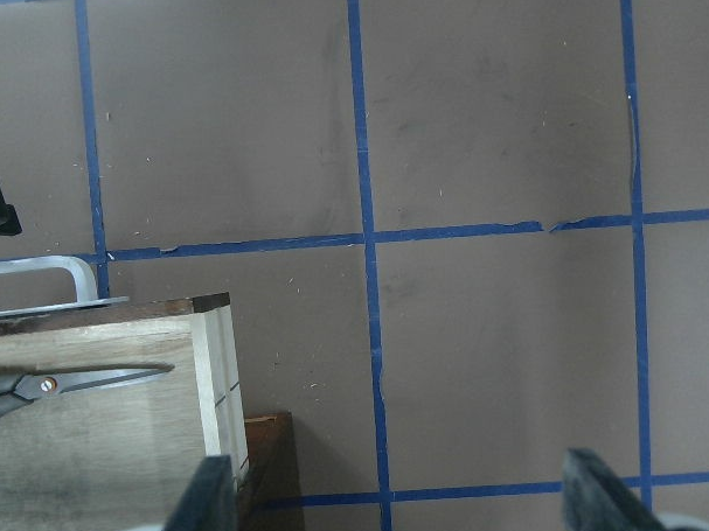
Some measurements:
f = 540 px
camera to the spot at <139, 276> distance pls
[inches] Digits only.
19.3
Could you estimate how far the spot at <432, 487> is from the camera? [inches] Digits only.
19.4
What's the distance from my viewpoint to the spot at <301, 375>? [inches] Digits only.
19.3
